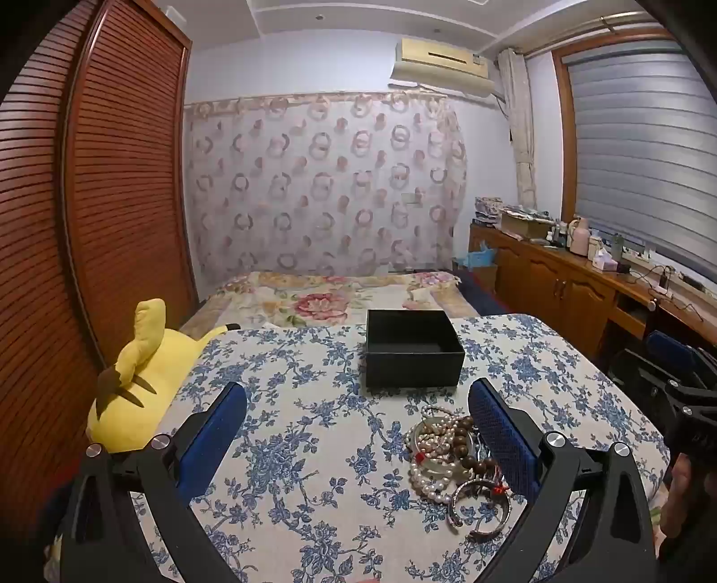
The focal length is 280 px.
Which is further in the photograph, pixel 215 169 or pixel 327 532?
pixel 215 169

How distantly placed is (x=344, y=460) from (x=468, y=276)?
60.13 inches

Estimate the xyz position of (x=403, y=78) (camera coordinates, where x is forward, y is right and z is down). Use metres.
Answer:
(1.635, 0.366, -1.816)

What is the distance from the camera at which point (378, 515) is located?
19.3cm

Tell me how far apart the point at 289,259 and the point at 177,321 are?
125.3cm

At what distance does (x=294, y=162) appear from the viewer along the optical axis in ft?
6.23

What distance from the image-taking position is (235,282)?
1.39 m

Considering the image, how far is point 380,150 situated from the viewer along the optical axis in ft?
6.37

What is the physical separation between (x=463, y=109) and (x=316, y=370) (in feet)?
8.29

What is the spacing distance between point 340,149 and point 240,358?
1980 mm

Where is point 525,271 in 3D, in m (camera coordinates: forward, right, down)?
(1.618, 1.134, -0.229)

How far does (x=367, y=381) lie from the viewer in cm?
35.6

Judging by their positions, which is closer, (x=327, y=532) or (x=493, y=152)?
(x=327, y=532)

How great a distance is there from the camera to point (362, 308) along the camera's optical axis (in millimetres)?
1254

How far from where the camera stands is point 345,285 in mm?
1483

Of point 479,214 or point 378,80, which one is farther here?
point 479,214

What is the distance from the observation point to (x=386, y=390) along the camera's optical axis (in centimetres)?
35.5

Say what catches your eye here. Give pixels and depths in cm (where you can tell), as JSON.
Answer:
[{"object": "yellow plush toy", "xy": [135, 381], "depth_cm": 43.8}, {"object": "slatted wooden wardrobe", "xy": [90, 202]}, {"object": "bed", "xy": [341, 296], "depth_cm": 136.6}, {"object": "open black box", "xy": [412, 350]}]
